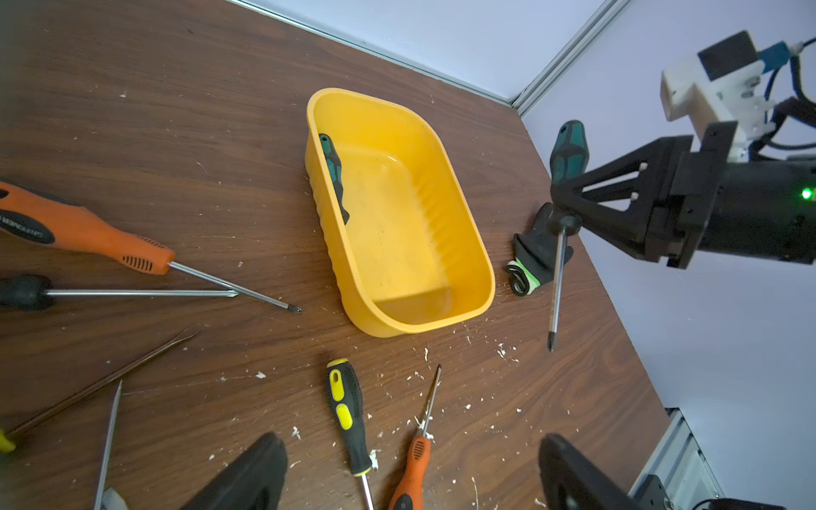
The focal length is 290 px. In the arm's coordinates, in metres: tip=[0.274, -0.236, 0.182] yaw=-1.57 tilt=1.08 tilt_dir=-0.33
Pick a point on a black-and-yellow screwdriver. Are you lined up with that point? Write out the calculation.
Black-and-yellow screwdriver: pixel (346, 415)
Where the gripper would land if lowered vertically: (296, 445)
Error right in the image ≈ 0.029 m
Error up in the image ≈ 0.020 m
Image right, in the arm's axes = (cos(yaw), sin(yaw)) = (cos(-1.57), sin(-1.57)) = (0.001, -1.000)
Image up, in the arm's axes = (-sin(yaw), cos(yaw)) = (1.000, 0.001)
Move = error right × image right + error up × image up = 0.029 × (0.001, -1.000) + 0.020 × (1.000, 0.001) = (0.020, -0.029) m
New position = tip + move = (0.274, -0.236) + (0.020, -0.029) = (0.294, -0.265) m
Length of the move = √(0.020² + (-0.029)²) = 0.035 m
Lined up (within 0.02 m)? 0.035 ≥ 0.02, so no
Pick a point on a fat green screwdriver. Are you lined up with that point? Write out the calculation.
Fat green screwdriver: pixel (568, 150)
Where the gripper would land if lowered vertically: (296, 445)
Error right in the image ≈ 0.158 m
Error up in the image ≈ 0.219 m
Image right, in the arm's axes = (cos(yaw), sin(yaw)) = (cos(-1.57), sin(-1.57)) = (0.001, -1.000)
Image up, in the arm's axes = (-sin(yaw), cos(yaw)) = (1.000, 0.001)
Move = error right × image right + error up × image up = 0.158 × (0.001, -1.000) + 0.219 × (1.000, 0.001) = (0.219, -0.158) m
New position = tip + move = (0.274, -0.236) + (0.219, -0.158) = (0.493, -0.394) m
Length of the move = √(0.219² + (-0.158)²) = 0.270 m
Lined up (within 0.02 m)? 0.270 ≥ 0.02, so no
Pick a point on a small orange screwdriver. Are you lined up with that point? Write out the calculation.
Small orange screwdriver: pixel (412, 464)
Where the gripper would land if lowered vertically: (296, 445)
Error right in the image ≈ 0.095 m
Error up in the image ≈ -0.012 m
Image right, in the arm's axes = (cos(yaw), sin(yaw)) = (cos(-1.57), sin(-1.57)) = (0.001, -1.000)
Image up, in the arm's axes = (-sin(yaw), cos(yaw)) = (1.000, 0.001)
Move = error right × image right + error up × image up = 0.095 × (0.001, -1.000) + (-0.012) × (1.000, 0.001) = (-0.012, -0.095) m
New position = tip + move = (0.274, -0.236) + (-0.012, -0.095) = (0.262, -0.331) m
Length of the move = √((-0.012)² + (-0.095)²) = 0.096 m
Lined up (within 0.02 m)? 0.096 ≥ 0.02, so no
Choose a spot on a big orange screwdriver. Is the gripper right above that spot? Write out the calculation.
Big orange screwdriver: pixel (83, 230)
Where the gripper would land if lowered vertically: (296, 445)
Error right in the image ≈ -0.159 m
Error up in the image ≈ 0.112 m
Image right, in the arm's axes = (cos(yaw), sin(yaw)) = (cos(-1.57), sin(-1.57)) = (0.001, -1.000)
Image up, in the arm's axes = (-sin(yaw), cos(yaw)) = (1.000, 0.001)
Move = error right × image right + error up × image up = -0.159 × (0.001, -1.000) + 0.112 × (1.000, 0.001) = (0.112, 0.159) m
New position = tip + move = (0.274, -0.236) + (0.112, 0.159) = (0.386, -0.077) m
Length of the move = √(0.112² + 0.159²) = 0.194 m
Lined up (within 0.02 m)? 0.194 ≥ 0.02, so no
